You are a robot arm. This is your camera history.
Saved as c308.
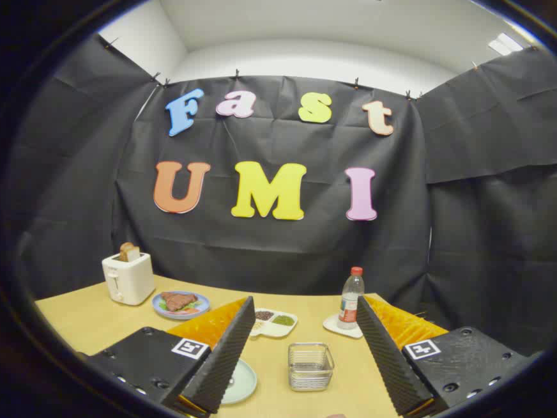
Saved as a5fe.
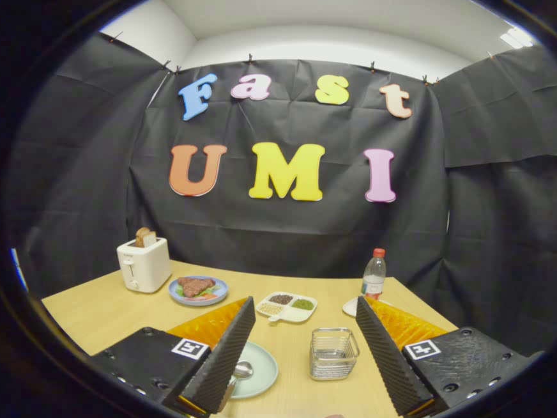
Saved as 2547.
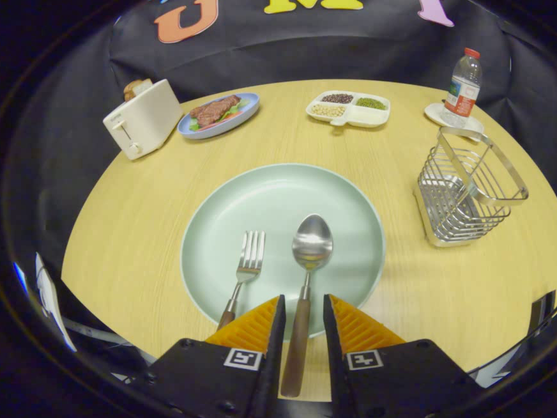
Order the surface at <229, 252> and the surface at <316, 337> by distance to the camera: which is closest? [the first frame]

The surface at <316, 337>.

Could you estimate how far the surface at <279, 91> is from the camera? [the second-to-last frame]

Approximately 100.2 cm.

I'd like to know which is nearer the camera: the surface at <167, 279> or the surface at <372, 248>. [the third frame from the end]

The surface at <167, 279>.

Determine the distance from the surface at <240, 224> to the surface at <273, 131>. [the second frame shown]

Approximately 55.1 cm.

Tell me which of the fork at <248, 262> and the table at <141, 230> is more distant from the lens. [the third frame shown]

The table.

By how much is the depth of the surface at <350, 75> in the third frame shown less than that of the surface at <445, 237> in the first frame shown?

21.6 cm.

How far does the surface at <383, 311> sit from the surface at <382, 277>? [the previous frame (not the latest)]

Approximately 43.0 cm.

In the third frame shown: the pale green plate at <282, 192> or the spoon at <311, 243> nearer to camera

The spoon.

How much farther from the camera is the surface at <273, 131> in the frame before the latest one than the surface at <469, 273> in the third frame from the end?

41.0 cm.

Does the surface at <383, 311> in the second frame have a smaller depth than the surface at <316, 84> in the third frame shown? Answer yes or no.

Yes.

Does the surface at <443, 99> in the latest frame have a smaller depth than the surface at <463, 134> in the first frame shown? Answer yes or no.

Yes.

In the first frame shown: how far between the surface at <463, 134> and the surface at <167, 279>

Approximately 165.9 cm.

